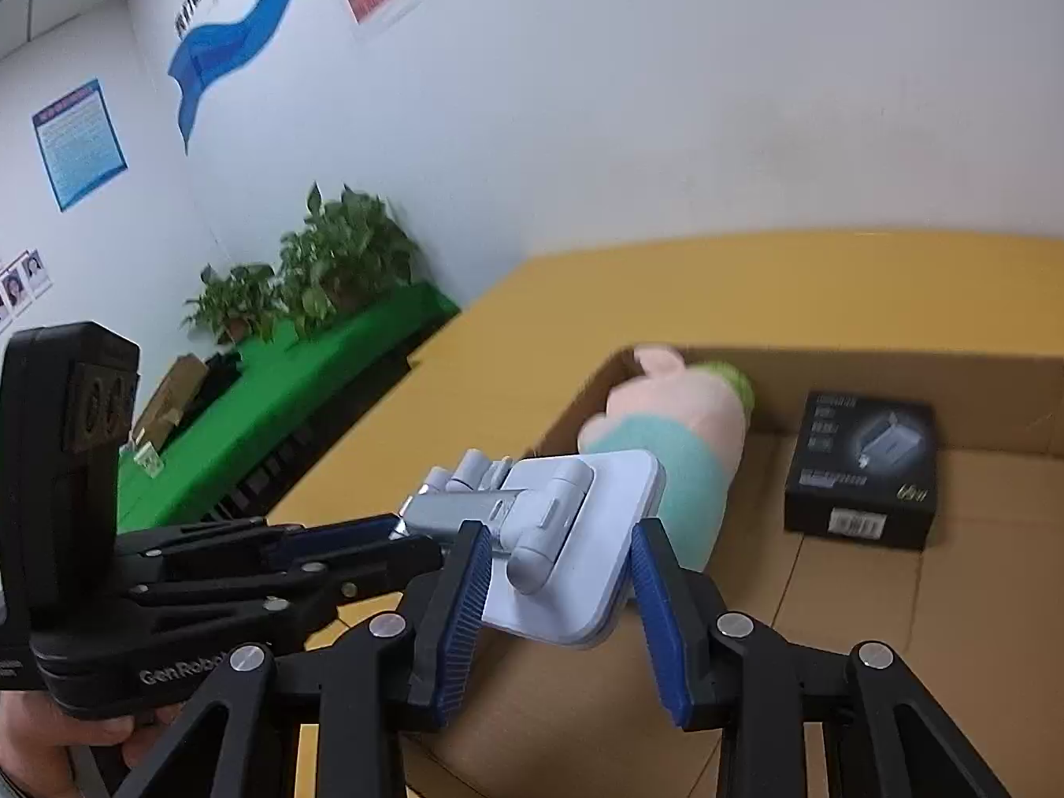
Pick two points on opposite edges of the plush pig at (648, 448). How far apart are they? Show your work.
True span ≈ 10.0 cm
Edges: (581, 428), (734, 474)
Apparent span = √((734 - 581)² + (474 - 428)²) = 160 px
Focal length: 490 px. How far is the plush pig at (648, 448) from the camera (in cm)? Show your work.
Distance = focal length × true span / apparent span = 490 × 10.0 / 160 = 30.6 cm
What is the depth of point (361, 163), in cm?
105.8
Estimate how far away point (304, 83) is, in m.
0.96
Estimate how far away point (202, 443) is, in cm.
93.6
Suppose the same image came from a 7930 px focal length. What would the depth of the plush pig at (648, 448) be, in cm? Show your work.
Distance = focal length × true span / apparent span = 7930 × 10.0 / 160 = 495.6 cm
